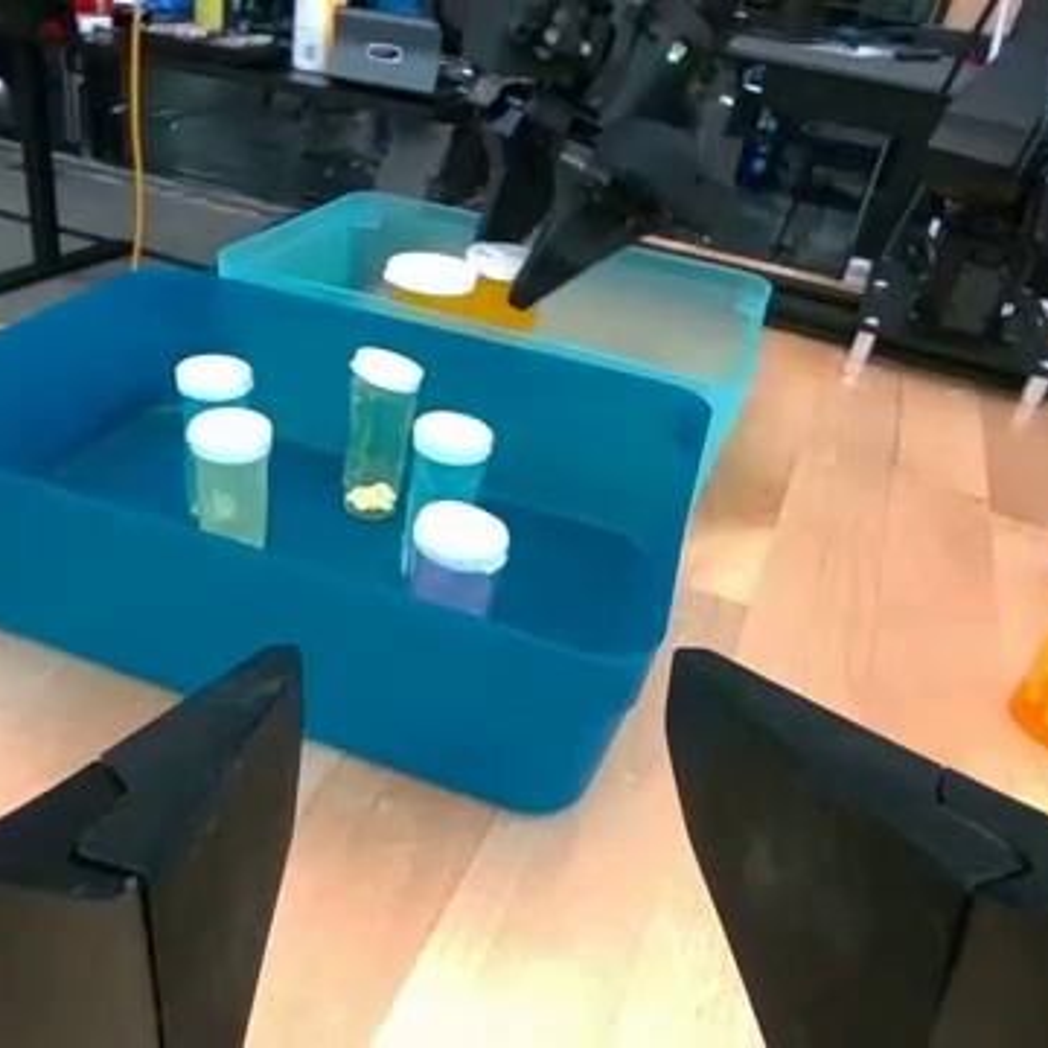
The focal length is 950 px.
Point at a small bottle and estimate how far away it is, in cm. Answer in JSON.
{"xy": [382, 391], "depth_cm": 35.5}
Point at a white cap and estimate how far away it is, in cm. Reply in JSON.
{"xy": [461, 537], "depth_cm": 26.6}
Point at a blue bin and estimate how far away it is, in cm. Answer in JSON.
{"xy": [16, 441], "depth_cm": 36.1}
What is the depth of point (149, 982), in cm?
6.3
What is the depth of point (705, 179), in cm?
41.0
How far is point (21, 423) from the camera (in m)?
0.362
